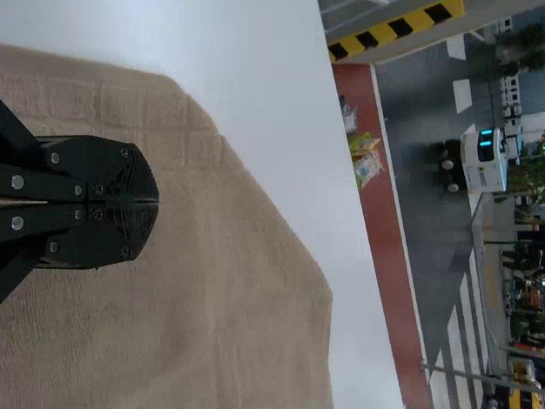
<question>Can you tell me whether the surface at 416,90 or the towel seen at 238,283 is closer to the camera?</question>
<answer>the towel seen at 238,283</answer>
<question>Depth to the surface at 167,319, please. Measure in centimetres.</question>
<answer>24.4 centimetres</answer>
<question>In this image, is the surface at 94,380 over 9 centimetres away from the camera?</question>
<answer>yes</answer>
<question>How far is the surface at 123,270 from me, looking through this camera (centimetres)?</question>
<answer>22.2 centimetres</answer>
